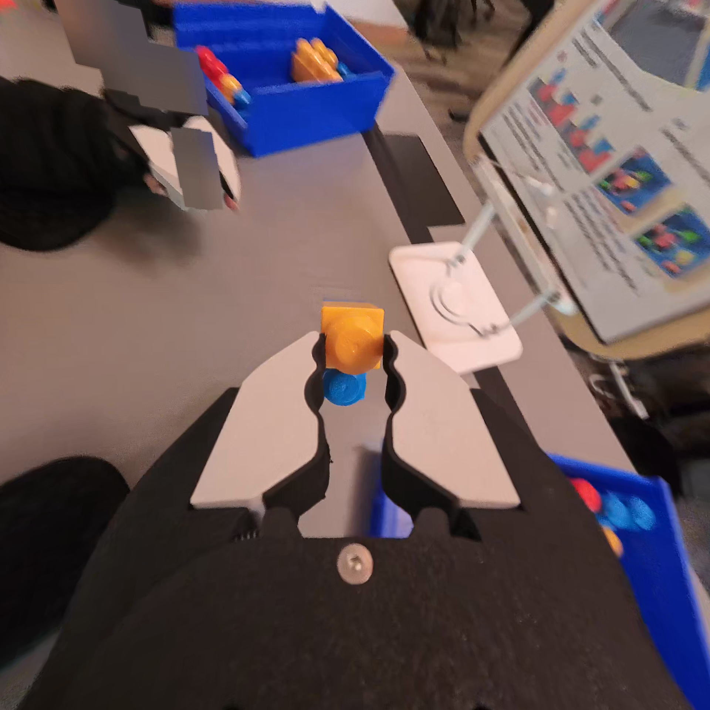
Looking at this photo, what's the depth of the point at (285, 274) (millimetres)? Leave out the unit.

421

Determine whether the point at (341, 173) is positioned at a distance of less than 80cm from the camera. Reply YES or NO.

YES

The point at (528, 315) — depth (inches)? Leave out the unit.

19.9

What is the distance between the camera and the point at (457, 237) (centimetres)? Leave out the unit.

54.2

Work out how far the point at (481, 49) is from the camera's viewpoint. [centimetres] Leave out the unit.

273.8

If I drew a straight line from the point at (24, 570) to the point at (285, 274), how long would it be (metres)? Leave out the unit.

0.375

